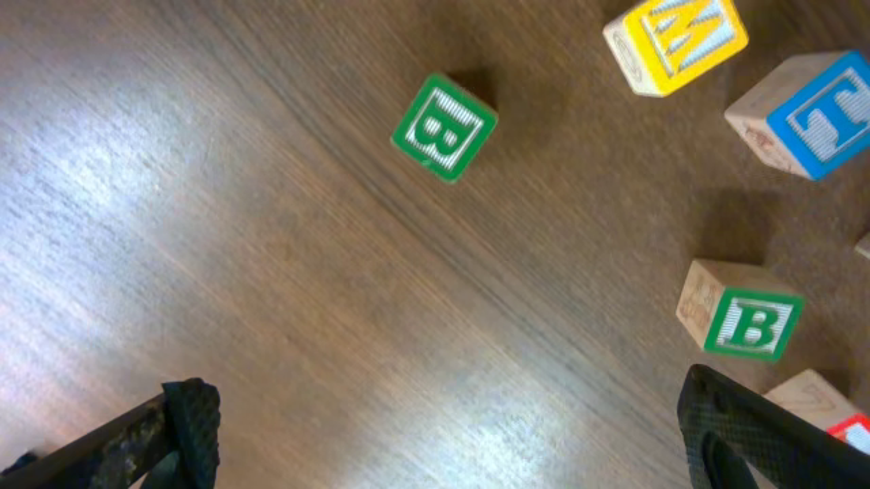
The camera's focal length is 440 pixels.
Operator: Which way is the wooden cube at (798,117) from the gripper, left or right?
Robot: Going by the photo, right.
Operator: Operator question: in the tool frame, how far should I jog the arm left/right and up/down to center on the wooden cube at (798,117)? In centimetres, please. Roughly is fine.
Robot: The alignment correction needed for the wooden cube at (798,117) in the gripper's frame is 12 cm to the right and 5 cm up.
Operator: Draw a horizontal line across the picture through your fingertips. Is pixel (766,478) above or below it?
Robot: Pixel (766,478) appears below the fingertips in the picture.
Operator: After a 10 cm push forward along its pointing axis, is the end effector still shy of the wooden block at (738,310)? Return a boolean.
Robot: False
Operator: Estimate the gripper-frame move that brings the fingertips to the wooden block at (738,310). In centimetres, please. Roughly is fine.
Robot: Shift 12 cm to the right, 3 cm down and 7 cm forward.
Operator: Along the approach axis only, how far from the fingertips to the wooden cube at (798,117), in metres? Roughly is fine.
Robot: About 0.08 m, forward only.
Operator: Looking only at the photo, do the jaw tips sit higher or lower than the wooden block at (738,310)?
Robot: In the photo, the jaw tips appear lower than the wooden block at (738,310).
